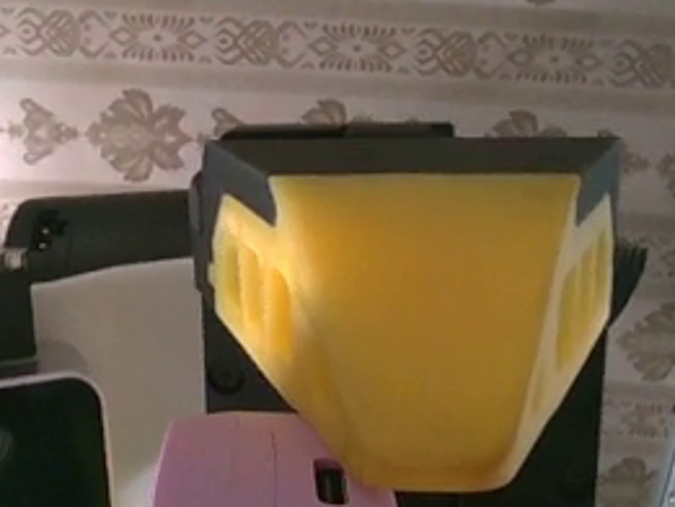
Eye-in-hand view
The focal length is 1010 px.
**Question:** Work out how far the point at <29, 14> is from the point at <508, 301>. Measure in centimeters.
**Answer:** The 3D distance between the point at <29, 14> and the point at <508, 301> comes to 64.0 cm.

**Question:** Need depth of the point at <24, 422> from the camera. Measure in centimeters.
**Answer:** In camera coordinates, the point at <24, 422> has a depth of 16.7 cm.

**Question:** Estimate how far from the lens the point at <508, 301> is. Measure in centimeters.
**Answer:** The range from the camera to the point at <508, 301> is 10.1 cm.

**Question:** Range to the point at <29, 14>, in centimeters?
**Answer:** In camera coordinates, the point at <29, 14> has a depth of 67.7 cm.

